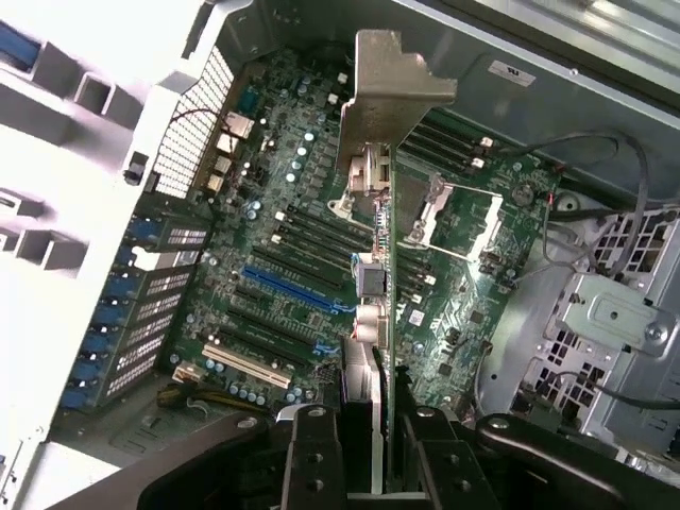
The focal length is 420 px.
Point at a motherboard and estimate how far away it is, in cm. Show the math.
Position in the image: (266, 323)
Endpoints: (196, 192), (505, 304)
Size in pixels = √((505 - 196)² + (304 - 192)²) = 329 px
True size ≈ 30.5 cm
Depth = focal length · true size / size in pixels = 420 · 30.5 / 329 = 38.9 cm
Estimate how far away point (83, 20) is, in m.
0.40
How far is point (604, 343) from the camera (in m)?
0.32
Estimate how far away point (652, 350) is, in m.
0.33
